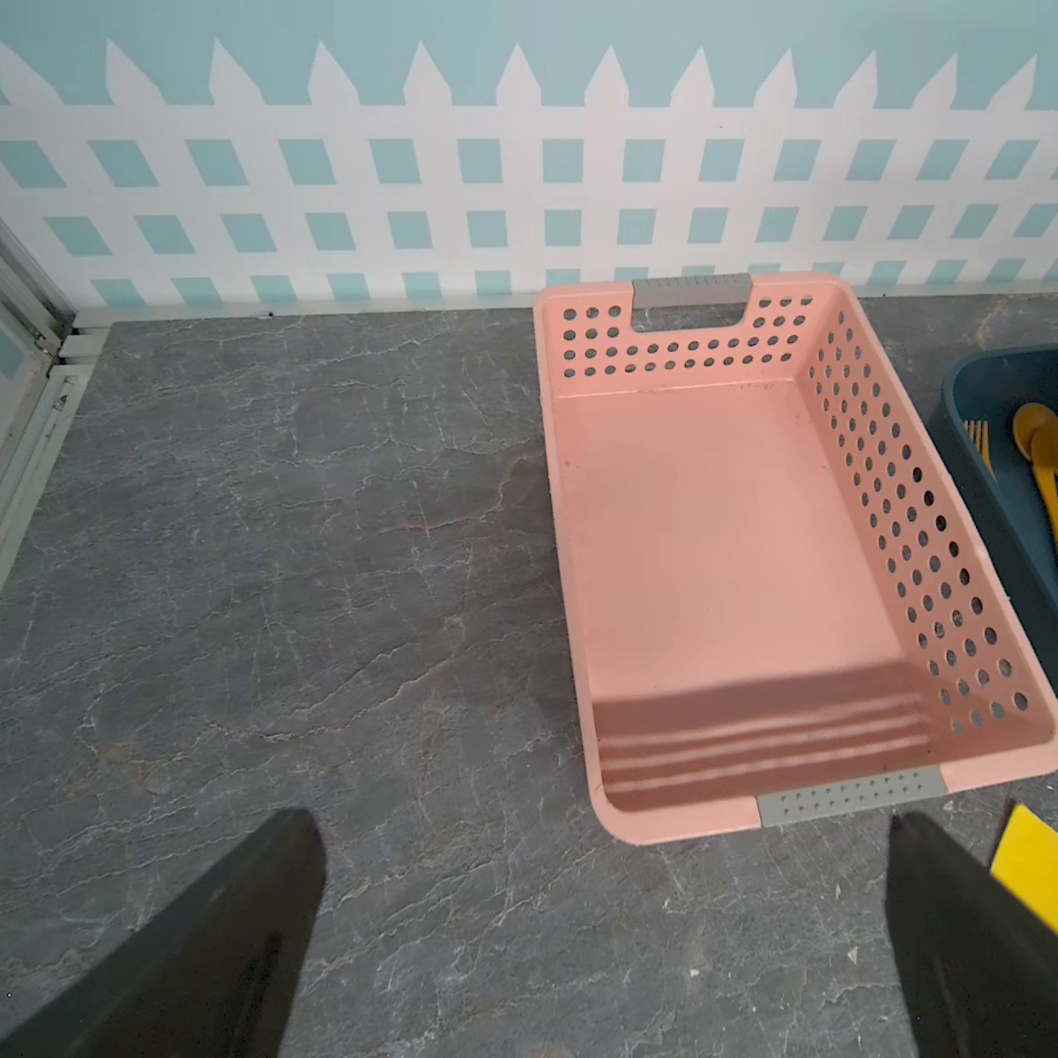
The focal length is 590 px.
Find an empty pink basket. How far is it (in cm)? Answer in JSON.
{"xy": [714, 549], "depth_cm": 37.9}
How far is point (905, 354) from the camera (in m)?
0.48
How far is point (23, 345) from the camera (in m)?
0.47
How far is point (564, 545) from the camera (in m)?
0.28
